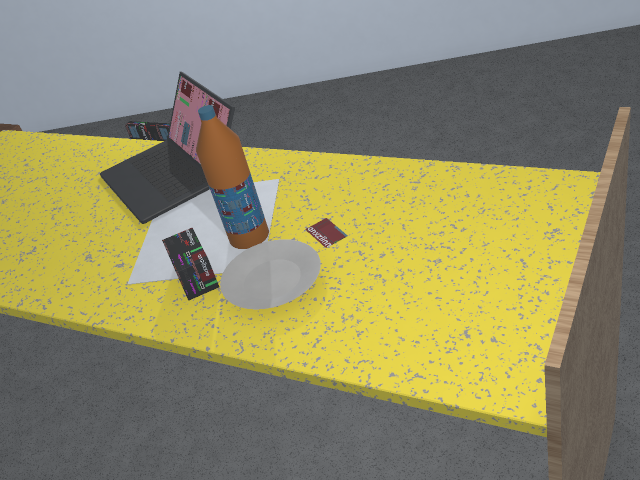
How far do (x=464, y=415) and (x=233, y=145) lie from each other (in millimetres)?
660

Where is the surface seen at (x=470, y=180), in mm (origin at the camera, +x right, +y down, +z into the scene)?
(320, -127, 1599)

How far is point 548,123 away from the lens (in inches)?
124.34

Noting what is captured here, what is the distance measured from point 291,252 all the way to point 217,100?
0.478 m

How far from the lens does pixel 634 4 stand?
11.794ft

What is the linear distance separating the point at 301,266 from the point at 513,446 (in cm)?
90.8

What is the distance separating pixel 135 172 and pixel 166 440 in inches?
33.79

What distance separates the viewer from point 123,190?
184.7 centimetres

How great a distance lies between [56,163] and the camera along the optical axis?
2.058m

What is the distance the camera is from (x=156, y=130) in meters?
3.298

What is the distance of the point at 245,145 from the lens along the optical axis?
3.551m

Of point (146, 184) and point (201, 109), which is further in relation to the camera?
point (146, 184)

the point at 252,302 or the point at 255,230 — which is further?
the point at 255,230

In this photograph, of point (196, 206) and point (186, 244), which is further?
point (196, 206)

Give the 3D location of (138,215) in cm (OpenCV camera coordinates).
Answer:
(-42.1, -5.7, 174.4)

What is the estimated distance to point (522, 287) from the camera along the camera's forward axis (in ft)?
4.341

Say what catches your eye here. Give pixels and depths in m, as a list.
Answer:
- bottle (230, 181): 1.472 m
- box (190, 263): 1.450 m

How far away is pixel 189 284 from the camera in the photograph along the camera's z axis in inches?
57.65
